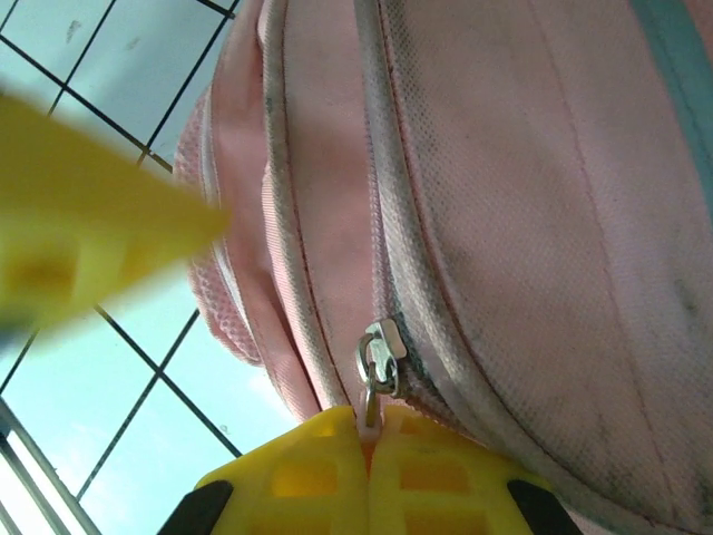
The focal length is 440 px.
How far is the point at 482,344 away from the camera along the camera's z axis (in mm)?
72

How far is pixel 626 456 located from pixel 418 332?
47mm

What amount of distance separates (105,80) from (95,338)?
0.177m

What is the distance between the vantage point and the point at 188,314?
0.840ft

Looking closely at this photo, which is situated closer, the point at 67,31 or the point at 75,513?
the point at 75,513

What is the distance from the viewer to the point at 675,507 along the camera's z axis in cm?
7.9

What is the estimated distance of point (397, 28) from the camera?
8.1 cm

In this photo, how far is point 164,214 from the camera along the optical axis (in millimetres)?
78

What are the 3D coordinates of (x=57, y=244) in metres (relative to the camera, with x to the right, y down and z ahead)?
(-0.047, -0.004, 0.069)

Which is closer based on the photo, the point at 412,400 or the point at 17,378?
the point at 412,400

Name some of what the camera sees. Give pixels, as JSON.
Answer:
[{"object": "backpack", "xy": [535, 201]}]

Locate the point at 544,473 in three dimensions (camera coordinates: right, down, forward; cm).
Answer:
(3.1, 3.3, 7.3)

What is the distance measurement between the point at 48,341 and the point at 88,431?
6.9 cm

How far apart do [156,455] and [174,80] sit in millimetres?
231

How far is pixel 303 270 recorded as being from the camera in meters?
0.110

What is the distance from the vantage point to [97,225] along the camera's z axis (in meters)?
0.070

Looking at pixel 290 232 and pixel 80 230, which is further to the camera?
pixel 290 232

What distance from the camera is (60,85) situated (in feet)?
1.044
